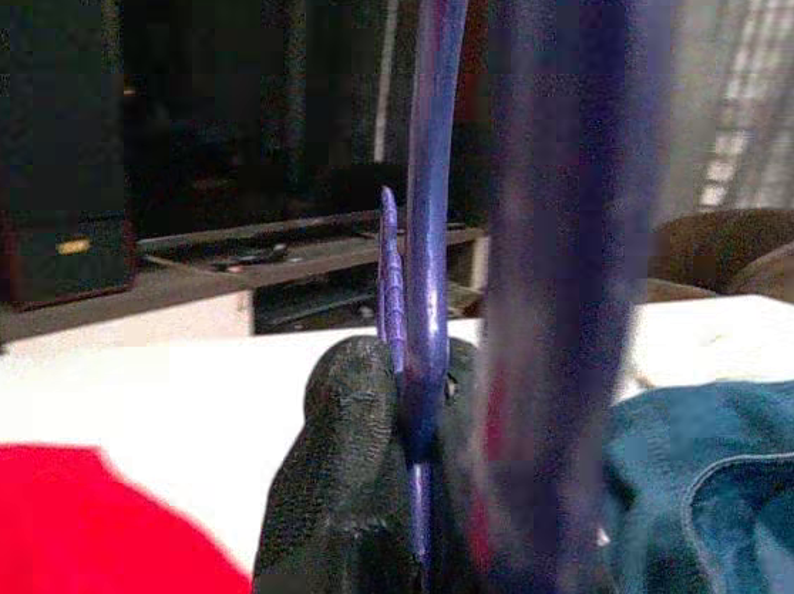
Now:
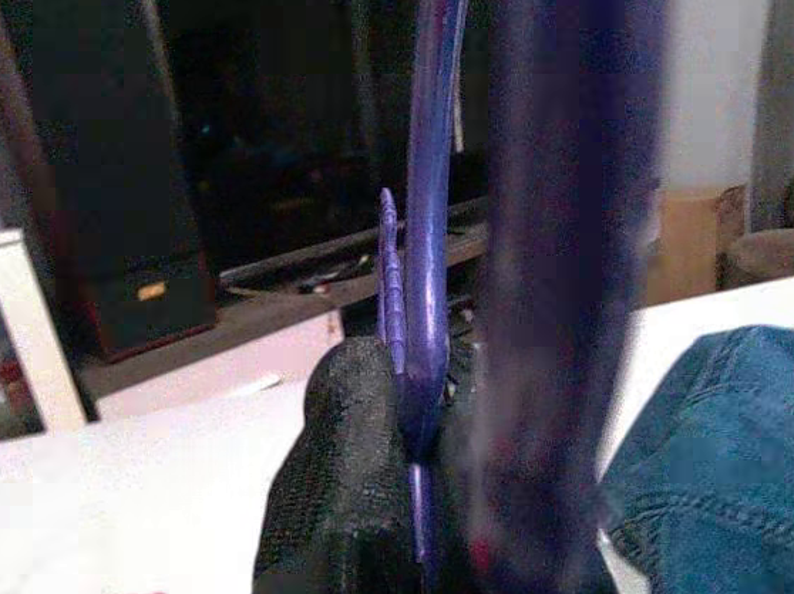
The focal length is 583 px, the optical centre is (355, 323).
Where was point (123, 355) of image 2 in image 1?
[36, 304]
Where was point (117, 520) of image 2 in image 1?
[61, 422]
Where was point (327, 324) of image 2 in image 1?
[238, 303]
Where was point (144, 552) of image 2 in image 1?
[89, 443]
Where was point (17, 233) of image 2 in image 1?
out of view
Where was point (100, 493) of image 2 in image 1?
[42, 404]
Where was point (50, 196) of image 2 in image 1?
out of view
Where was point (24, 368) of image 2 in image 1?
out of view
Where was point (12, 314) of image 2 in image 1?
out of view
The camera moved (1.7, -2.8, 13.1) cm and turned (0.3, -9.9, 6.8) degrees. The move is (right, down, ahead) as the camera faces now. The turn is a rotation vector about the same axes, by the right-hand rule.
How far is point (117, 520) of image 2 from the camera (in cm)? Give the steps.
Match in image 1: (61, 422)
Lens distortion: small
With the camera's turn undone = (61, 422) rotated by (-0.3, 9.9, -6.8) degrees = (191, 445)
Parallax in y = 445 − 520 = -75 px
Pixels from centre = 445 − 323 = 122 px
Depth = (focal length × move down − pixels from centre × move ahead) ÷ parallax = (583 × (-2.8) − 122 × 13.1) ÷ (-75) = (-1632.4 − 1598.2) ÷ (-75) = -3230.6 ÷ (-75) = 43.1 cm
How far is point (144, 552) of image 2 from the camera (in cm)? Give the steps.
Match in image 1: (89, 443)
Lens distortion: small
With the camera's turn undone = (89, 443) rotated by (-0.3, 9.9, -6.8) degrees = (217, 462)
Parallax in y = 462 − 552 = -90 px
Pixels from centre = 462 − 323 = 139 px
Depth = (focal length × move down − pixels from centre × move ahead) ÷ parallax = (583 × (-2.8) − 139 × 13.1) ÷ (-90) = (-1632.4 − 1820.9) ÷ (-90) = -3453.3 ÷ (-90) = 38.4 cm
